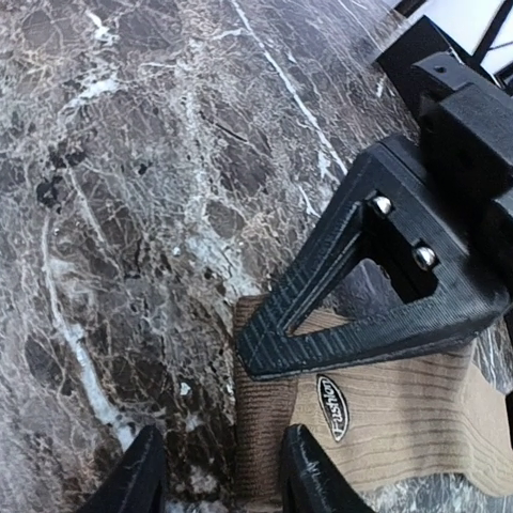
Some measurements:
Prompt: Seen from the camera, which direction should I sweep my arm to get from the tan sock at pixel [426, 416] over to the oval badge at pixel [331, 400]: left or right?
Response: Left.

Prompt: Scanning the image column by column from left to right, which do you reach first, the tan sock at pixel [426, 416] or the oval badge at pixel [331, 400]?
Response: The oval badge.

